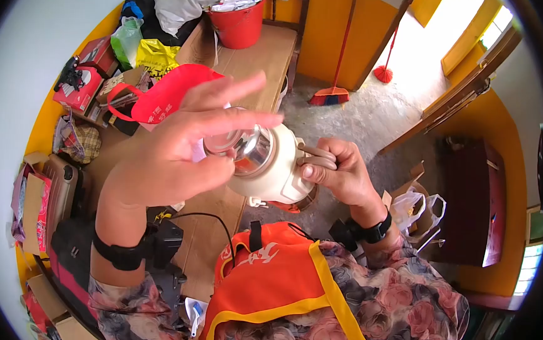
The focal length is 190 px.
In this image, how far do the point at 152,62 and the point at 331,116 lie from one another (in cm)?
136.8

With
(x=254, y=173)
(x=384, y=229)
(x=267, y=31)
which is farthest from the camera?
(x=267, y=31)

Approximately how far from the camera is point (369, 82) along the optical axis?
1565 mm

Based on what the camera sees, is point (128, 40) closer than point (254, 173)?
No

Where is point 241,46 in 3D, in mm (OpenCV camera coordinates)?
(-173, -745, 977)

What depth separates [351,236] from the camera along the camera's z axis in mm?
278

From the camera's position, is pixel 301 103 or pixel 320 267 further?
pixel 301 103

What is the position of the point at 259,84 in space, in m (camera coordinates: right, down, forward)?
(-0.010, -0.077, 0.161)

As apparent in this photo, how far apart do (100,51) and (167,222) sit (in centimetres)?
112.6

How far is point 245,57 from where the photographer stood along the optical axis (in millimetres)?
985

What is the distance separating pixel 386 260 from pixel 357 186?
0.534ft

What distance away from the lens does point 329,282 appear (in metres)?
0.195

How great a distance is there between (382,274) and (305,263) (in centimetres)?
11.2

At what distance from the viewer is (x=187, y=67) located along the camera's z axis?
513mm

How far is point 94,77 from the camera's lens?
0.581 m

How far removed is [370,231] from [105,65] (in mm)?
1331

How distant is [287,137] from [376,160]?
4.652 ft

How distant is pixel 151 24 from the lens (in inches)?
26.54

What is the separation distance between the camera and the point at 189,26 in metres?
0.778

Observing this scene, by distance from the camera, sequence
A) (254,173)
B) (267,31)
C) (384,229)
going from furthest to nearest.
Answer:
(267,31) > (384,229) > (254,173)

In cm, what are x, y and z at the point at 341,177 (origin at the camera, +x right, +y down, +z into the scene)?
(8.1, 0.8, 21.1)

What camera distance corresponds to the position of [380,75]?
1.587 m
